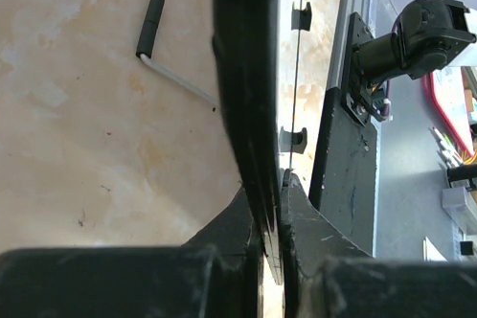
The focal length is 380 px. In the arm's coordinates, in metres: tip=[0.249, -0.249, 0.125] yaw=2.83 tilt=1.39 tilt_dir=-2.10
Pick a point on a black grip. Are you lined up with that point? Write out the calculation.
Black grip: at (155, 5)
Spot straight below the gripper: (125, 219)
Offset right in the image: about -0.007 m (measured in the arm's xy plane; from this camera angle, the point appears right of the landing spot)
Offset up in the image: about 0.154 m
Image right, in the arm's axes = (cos(yaw), sin(yaw)) = (cos(2.83), sin(2.83)) = (-0.952, 0.307)
Image up, in the arm's axes = (-sin(yaw), cos(yaw)) = (-0.307, -0.952)
Move = offset right * image right + offset up * image up = -0.007 * (-0.952, 0.307) + 0.154 * (-0.307, -0.952) = (-0.041, -0.149) m
New position = tip + move = (0.249, -0.249) + (-0.041, -0.149) = (0.208, -0.398) m
Length of the move = sqrt((-0.041)^2 + (-0.149)^2) = 0.155 m
Lined up (within 0.02 m)? 0.155 >= 0.02, so no
